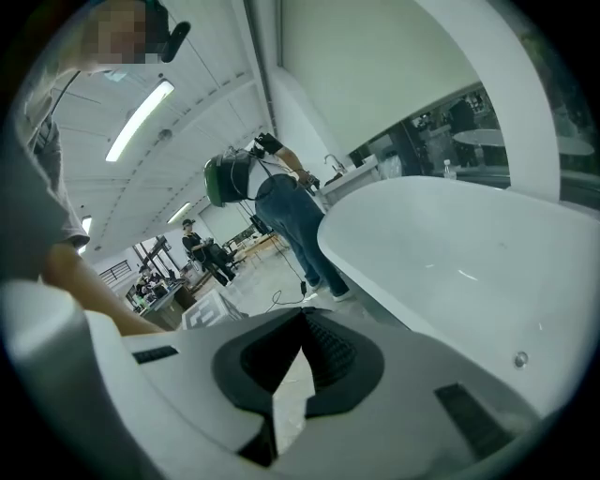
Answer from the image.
1. Figure out whether the spot at pixel x=267, y=292 or the spot at pixel x=411, y=132 is nearer the camera.
The spot at pixel x=411, y=132
2. Figure out whether the spot at pixel x=279, y=283 or the spot at pixel x=247, y=269 is nearer the camera.
The spot at pixel x=279, y=283
3. Figure out whether the spot at pixel x=344, y=311 or the spot at pixel x=215, y=123 is nearer the camera.
The spot at pixel x=344, y=311
4. Depth of the spot at pixel x=300, y=364 from the viewer? No need to be exact. Spell it out.
Seventy-five centimetres
5. Please give distance of the spot at pixel x=215, y=123 from the spot at pixel x=267, y=292. No need to be exact. Spell it out.
Three hundred twenty-five centimetres
6. In the actual world, the spot at pixel x=247, y=269 is how far from the spot at pixel x=279, y=283? No need to be exact. Spell it out.
One hundred eighty-six centimetres
